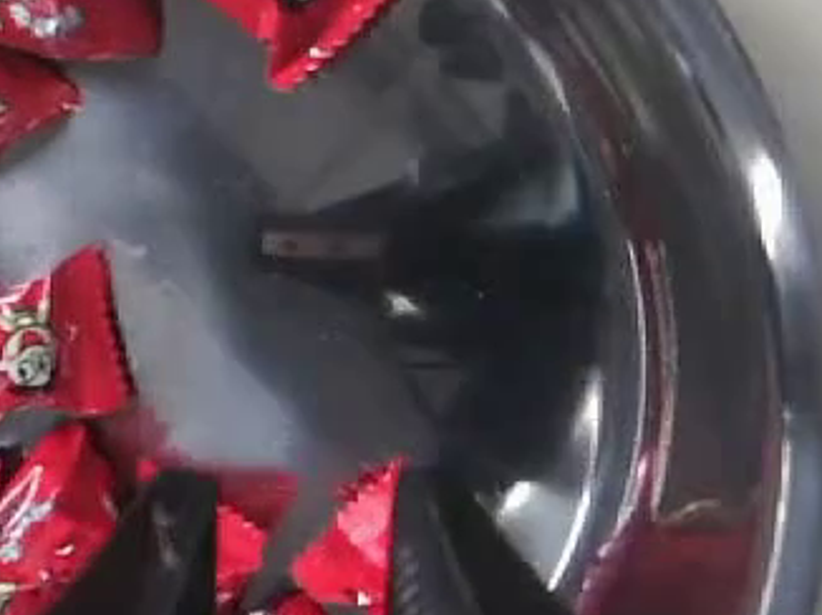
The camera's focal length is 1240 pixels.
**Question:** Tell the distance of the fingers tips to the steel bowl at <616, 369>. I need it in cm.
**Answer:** 9.9 cm.

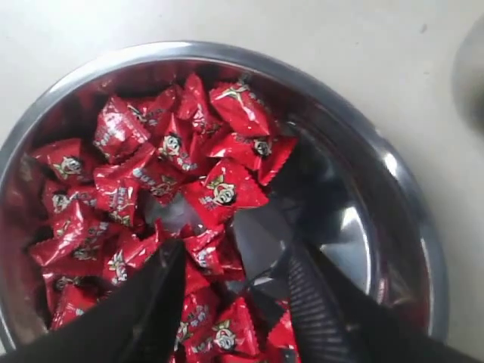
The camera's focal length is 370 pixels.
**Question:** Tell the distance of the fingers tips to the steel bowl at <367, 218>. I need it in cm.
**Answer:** 10.0 cm.

